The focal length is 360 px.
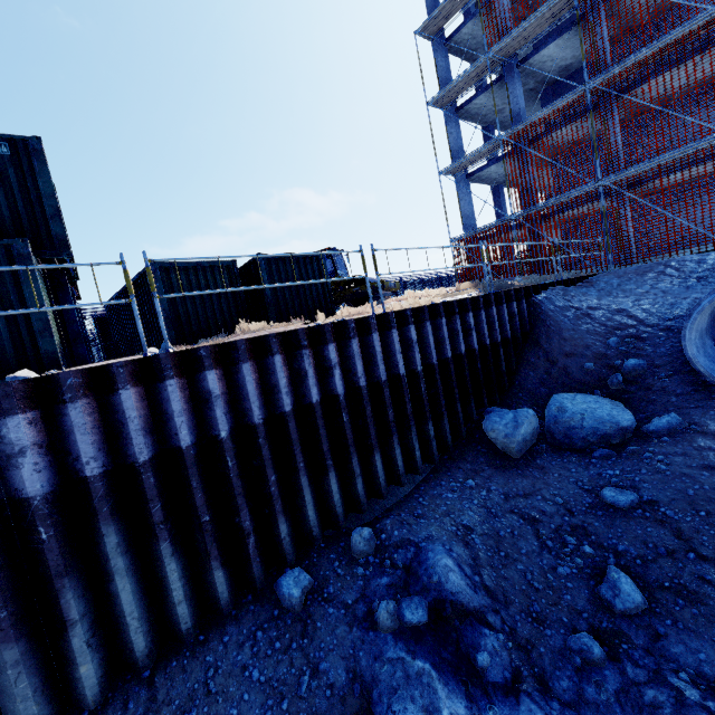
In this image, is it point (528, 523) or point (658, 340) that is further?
point (658, 340)

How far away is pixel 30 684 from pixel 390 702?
12.4ft

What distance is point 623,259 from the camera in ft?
50.2

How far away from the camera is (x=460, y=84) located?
19906mm

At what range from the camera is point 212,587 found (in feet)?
15.8

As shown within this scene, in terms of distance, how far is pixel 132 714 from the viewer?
396cm

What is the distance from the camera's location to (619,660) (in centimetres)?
403

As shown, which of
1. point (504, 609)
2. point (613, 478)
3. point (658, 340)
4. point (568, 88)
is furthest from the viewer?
point (568, 88)

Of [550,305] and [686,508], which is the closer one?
[686,508]

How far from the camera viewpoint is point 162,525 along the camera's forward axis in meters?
4.46

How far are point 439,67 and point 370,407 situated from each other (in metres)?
24.9

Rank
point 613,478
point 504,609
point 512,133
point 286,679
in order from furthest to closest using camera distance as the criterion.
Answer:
point 512,133 → point 613,478 → point 504,609 → point 286,679

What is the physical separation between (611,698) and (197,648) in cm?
478

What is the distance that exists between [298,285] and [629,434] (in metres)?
9.49

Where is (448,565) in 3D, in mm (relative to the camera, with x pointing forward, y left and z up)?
(4949, -1261, -2884)

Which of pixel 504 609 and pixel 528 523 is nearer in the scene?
pixel 504 609

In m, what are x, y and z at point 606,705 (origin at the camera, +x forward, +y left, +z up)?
(3.77, -2.62, -3.67)

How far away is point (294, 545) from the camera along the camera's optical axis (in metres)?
5.58

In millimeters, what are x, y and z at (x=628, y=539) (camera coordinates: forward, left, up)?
(5078, -3848, -2579)

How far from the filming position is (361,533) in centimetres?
548

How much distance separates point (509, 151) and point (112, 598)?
2361 centimetres

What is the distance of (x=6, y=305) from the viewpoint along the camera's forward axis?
21.0 ft

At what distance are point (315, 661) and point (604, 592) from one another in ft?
12.3
